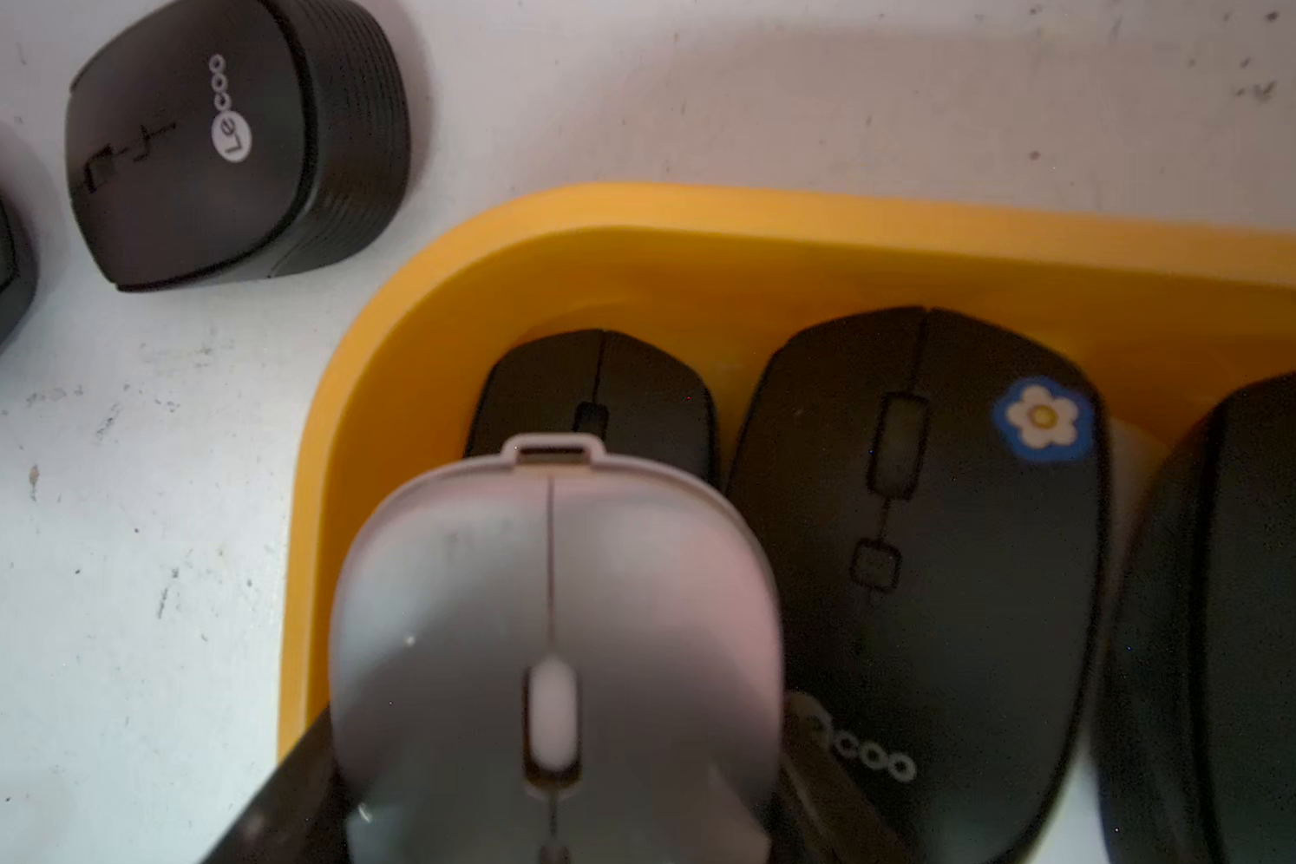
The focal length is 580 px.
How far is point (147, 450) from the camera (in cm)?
17.7
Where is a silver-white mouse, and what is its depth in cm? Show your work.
Pixel: (559, 740)
Endpoints: (330, 675), (782, 675)
Span in pixels = 782 - 330 = 452 px
Physical span: about 6.1 cm
Depth = focal length * physical span / span in pixels = 580 * 6.1 / 452 = 7.8 cm
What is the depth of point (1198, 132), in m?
0.120
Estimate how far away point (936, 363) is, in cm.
9.6
